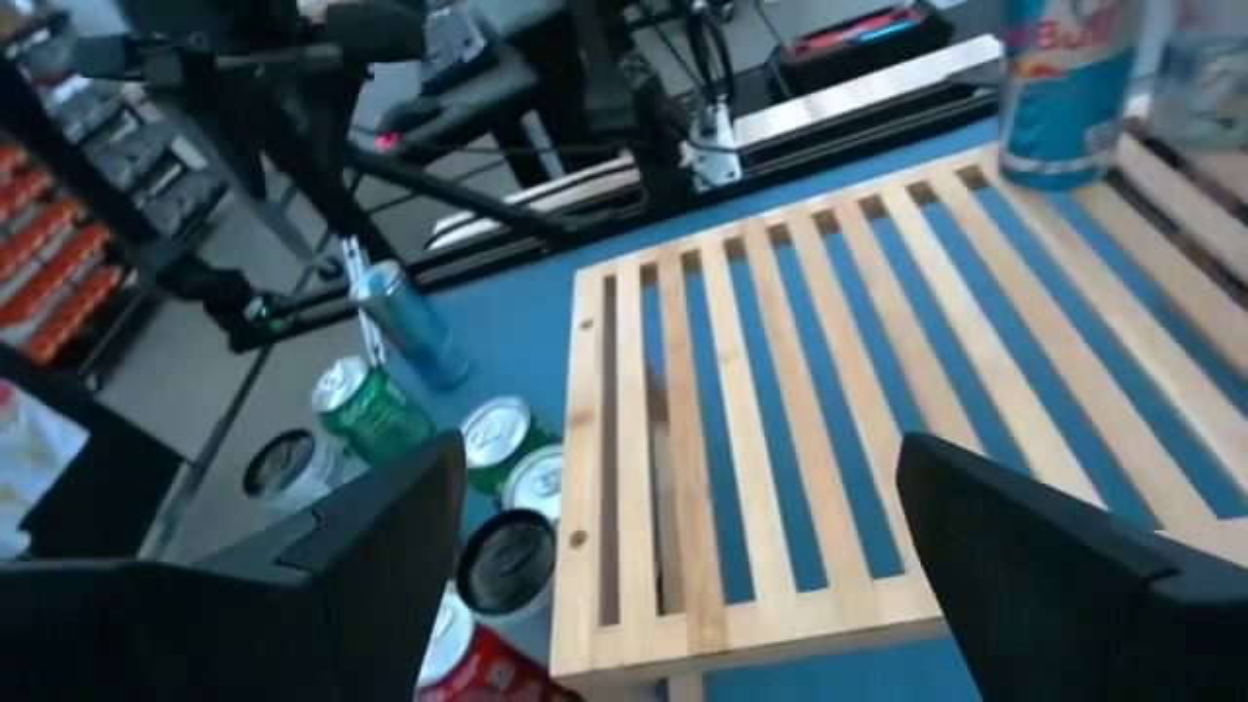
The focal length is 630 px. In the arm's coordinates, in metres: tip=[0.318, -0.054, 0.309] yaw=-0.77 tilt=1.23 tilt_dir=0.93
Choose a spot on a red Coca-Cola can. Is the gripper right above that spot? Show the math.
Red Coca-Cola can: pixel (474, 671)
Going straight down, the gripper lands: below the picture
Error right in the picture: about -0.160 m
Error up in the picture: about 0.058 m
Picture right, in the arm's axes = (cos(yaw), sin(yaw)) = (cos(-0.77), sin(-0.77)) = (0.718, -0.696)
Picture up, in the arm's axes = (-sin(yaw), cos(yaw)) = (0.696, 0.718)
Move = error right * picture right + error up * picture up = -0.160 * (0.718, -0.696) + 0.058 * (0.696, 0.718) = (-0.075, 0.153) m
New position = tip + move = (0.318, -0.054) + (-0.075, 0.153) = (0.243, 0.099) m
Length of the move = sqrt((-0.075)^2 + 0.153^2) = 0.170 m
Lined up (within 0.02 m)? 0.170 >= 0.02, so no
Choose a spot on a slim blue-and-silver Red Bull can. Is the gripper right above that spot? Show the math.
Slim blue-and-silver Red Bull can: pixel (1073, 38)
Going straight down, the gripper lands: below the picture
Error right in the picture: about 0.169 m
Error up in the picture: about 0.217 m
Picture right, in the arm's axes = (cos(yaw), sin(yaw)) = (cos(-0.77), sin(-0.77)) = (0.718, -0.696)
Picture up, in the arm's axes = (-sin(yaw), cos(yaw)) = (0.696, 0.718)
Move = error right * picture right + error up * picture up = 0.169 * (0.718, -0.696) + 0.217 * (0.696, 0.718) = (0.272, 0.038) m
New position = tip + move = (0.318, -0.054) + (0.272, 0.038) = (0.590, -0.016) m
Length of the move = sqrt(0.272^2 + 0.038^2) = 0.275 m
Lined up (within 0.02 m)? 0.275 >= 0.02, so no
